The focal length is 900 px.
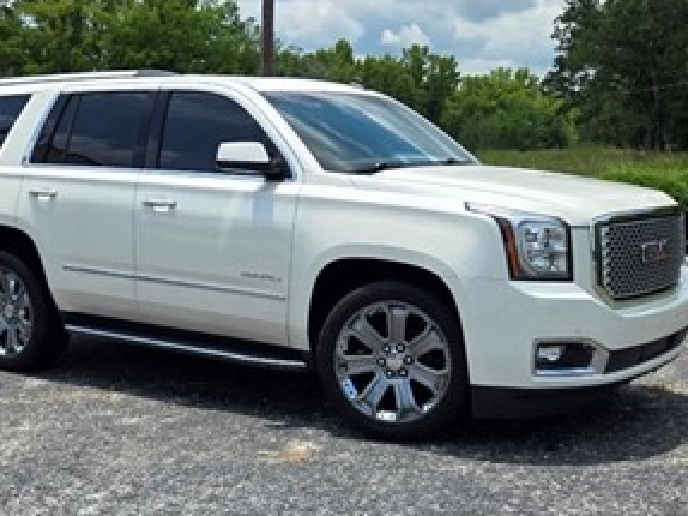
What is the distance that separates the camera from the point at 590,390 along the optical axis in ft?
14.5

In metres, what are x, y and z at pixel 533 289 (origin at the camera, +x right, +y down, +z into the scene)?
(0.89, 0.14, 4.27)

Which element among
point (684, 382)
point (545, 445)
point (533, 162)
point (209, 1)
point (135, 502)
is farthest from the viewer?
point (209, 1)

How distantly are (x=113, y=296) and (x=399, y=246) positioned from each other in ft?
6.58

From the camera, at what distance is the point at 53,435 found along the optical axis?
4737 millimetres

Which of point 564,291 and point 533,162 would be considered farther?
point 533,162

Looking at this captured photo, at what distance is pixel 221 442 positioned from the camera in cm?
467

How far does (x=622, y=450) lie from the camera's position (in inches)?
180

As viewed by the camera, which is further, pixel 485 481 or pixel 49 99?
pixel 49 99

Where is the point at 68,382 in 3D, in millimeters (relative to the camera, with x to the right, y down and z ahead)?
(-1814, 815, 5843)

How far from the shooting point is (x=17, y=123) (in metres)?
5.99

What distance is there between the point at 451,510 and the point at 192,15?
54.8 meters

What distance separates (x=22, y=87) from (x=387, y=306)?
3.24m

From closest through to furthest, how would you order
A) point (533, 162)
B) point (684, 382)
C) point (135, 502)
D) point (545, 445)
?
point (135, 502), point (545, 445), point (684, 382), point (533, 162)

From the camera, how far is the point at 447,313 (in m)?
4.46

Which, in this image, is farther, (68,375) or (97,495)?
(68,375)

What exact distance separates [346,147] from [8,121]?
2.53m

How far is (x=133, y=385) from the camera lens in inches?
228

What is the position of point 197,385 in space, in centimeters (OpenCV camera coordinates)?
(-95, 82, 582)

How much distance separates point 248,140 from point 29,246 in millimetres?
1837

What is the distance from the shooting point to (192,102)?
5390mm

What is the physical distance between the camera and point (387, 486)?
404cm

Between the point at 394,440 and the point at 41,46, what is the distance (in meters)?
50.0
